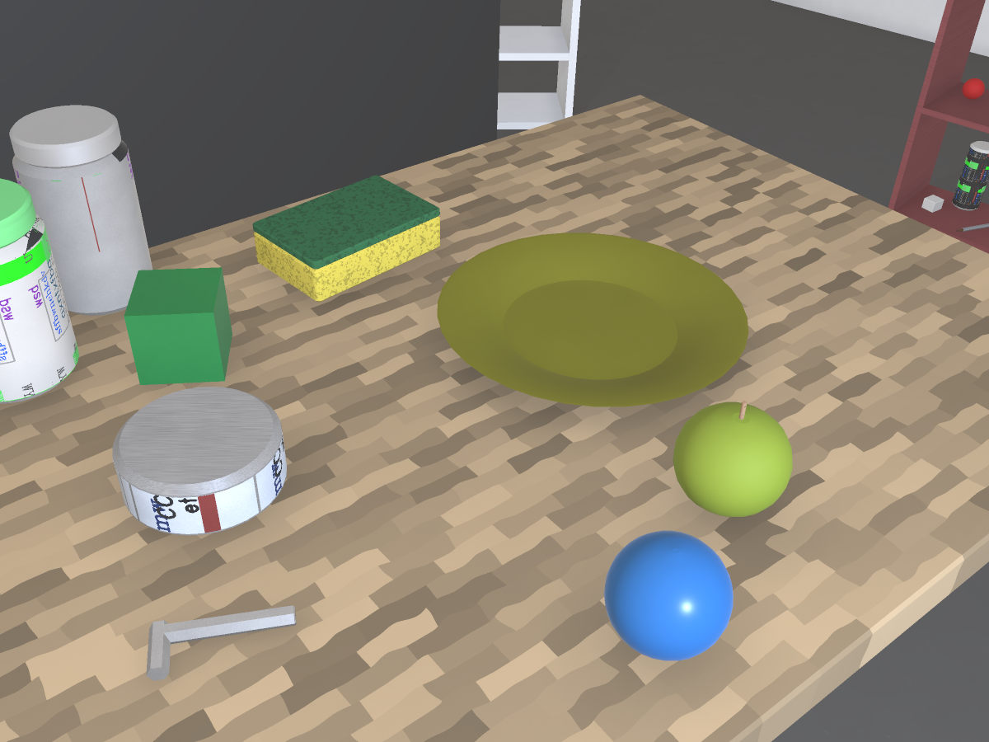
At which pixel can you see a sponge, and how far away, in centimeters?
(347, 237), 69.9 centimeters

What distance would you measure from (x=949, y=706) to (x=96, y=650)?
1.04 metres

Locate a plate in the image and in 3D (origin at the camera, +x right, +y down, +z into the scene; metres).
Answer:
(592, 320), at (0.065, -0.033, 0.676)

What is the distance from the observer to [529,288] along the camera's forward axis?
0.70 m

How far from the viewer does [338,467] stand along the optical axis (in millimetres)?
563

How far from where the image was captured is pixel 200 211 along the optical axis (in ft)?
3.35

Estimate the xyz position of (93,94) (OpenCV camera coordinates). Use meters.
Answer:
(-0.349, -0.241, 0.899)

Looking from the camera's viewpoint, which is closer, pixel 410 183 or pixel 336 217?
pixel 336 217

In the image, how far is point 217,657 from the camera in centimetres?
46.2

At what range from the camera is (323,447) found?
57.6 cm

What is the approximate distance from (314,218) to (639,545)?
37.4 cm

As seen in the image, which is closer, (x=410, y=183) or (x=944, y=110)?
(x=410, y=183)

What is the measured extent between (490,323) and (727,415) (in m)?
0.20

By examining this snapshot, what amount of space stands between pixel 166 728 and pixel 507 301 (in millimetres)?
355

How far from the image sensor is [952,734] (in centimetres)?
115.9

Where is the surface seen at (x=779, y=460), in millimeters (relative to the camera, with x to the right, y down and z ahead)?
(141, 44, 511)

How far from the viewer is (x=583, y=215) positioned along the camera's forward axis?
2.617ft

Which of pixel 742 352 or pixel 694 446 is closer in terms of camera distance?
pixel 694 446

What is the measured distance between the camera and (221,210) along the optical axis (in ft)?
3.40
